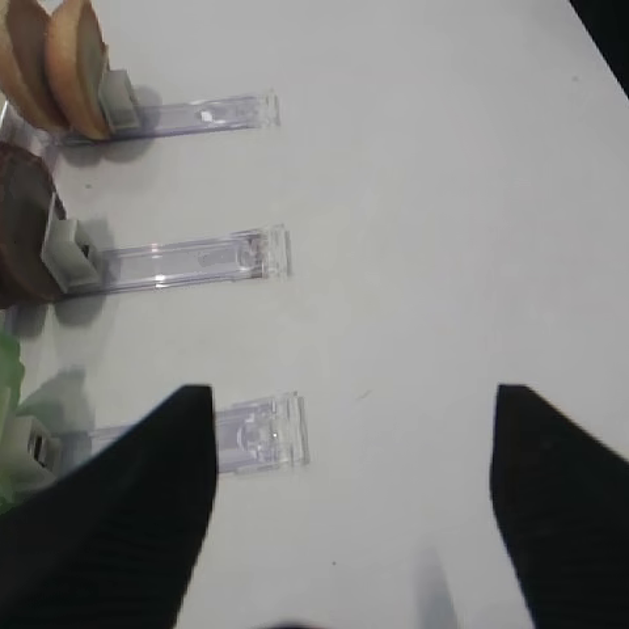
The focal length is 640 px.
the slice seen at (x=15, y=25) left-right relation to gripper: Left.
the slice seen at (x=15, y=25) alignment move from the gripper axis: Left by 7.4 inches / up by 3.0 inches.
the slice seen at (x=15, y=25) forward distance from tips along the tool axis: 11.3 inches.
